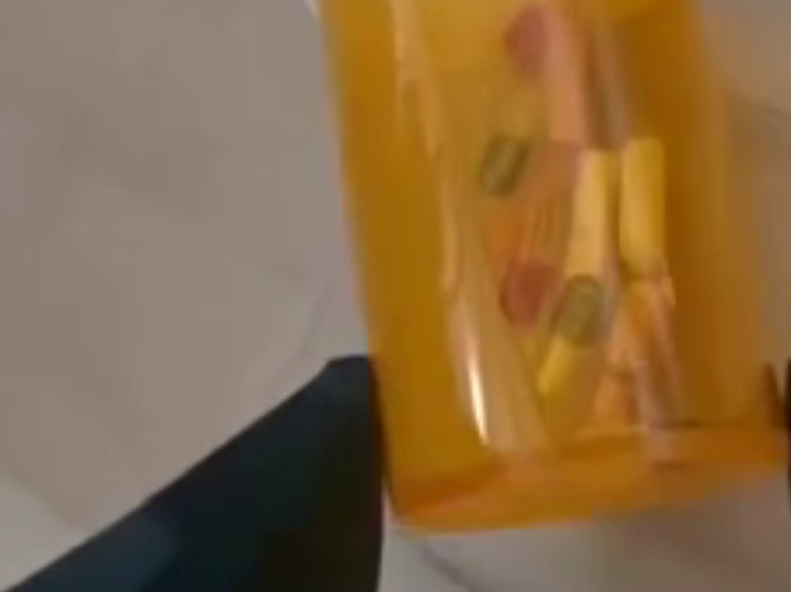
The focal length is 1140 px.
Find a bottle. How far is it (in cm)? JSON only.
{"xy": [561, 299], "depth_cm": 9.7}
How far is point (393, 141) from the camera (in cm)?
10.6
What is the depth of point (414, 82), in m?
0.11
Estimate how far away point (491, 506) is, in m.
0.10
